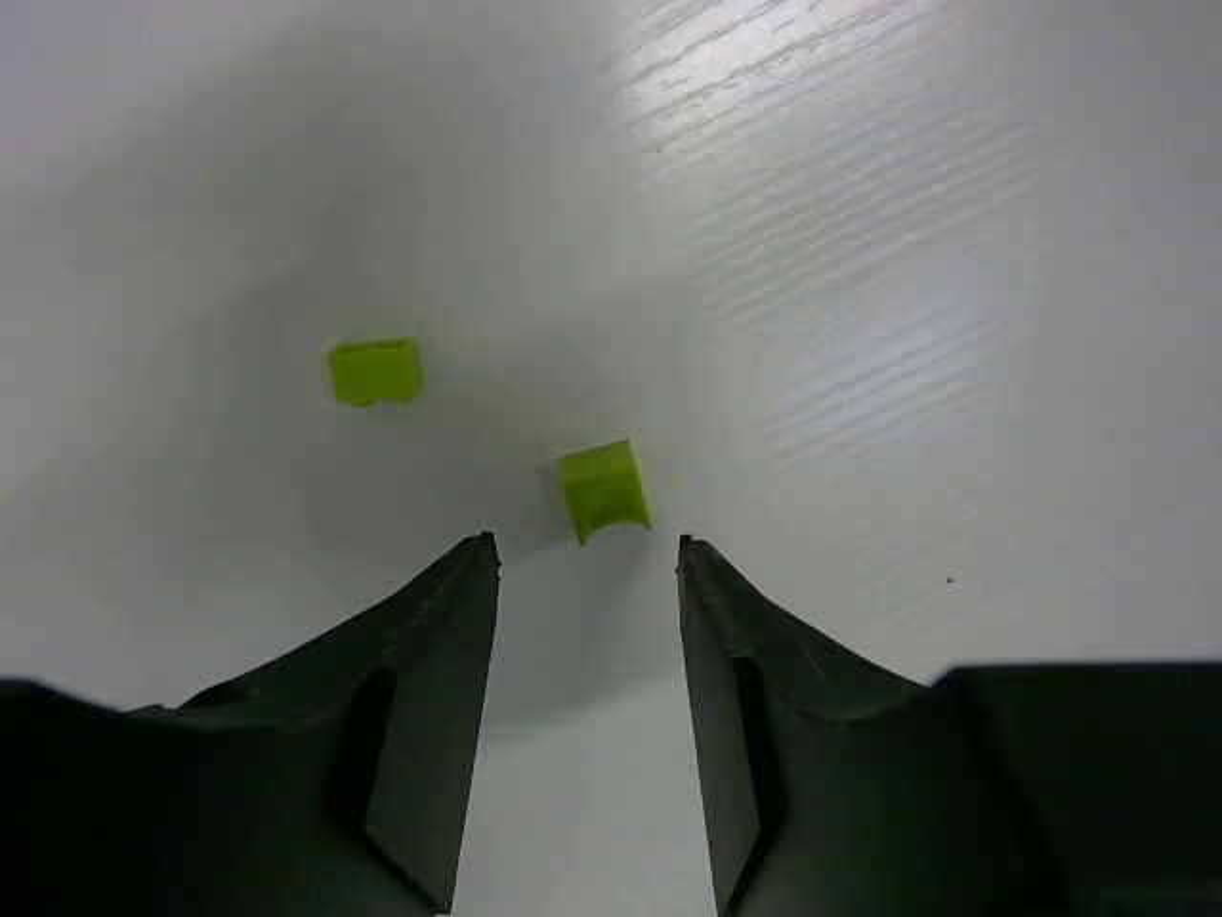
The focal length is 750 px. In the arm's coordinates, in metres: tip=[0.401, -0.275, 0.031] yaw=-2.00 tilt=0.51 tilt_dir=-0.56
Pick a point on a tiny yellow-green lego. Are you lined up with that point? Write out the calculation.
Tiny yellow-green lego: pixel (600, 478)
Where the gripper would land: (582, 531)
Gap right in the picture ~ 0.004 m
Gap up in the picture ~ 0.011 m
Picture right, in the arm's axes = (cos(yaw), sin(yaw)) = (cos(-2.00), sin(-2.00)) = (-0.416, -0.909)
Picture up, in the arm's axes = (-sin(yaw), cos(yaw)) = (0.909, -0.416)
Move = gap right * picture right + gap up * picture up = 0.004 * (-0.416, -0.909) + 0.011 * (0.909, -0.416) = (0.008, -0.008) m
Target = tip + move = (0.401, -0.275) + (0.008, -0.008) = (0.409, -0.283) m
Length of the move = sqrt(0.008**2 + (-0.008)**2) = 0.011 m
Lined up (within 0.02 m)? 0.011 < 0.02, so yes
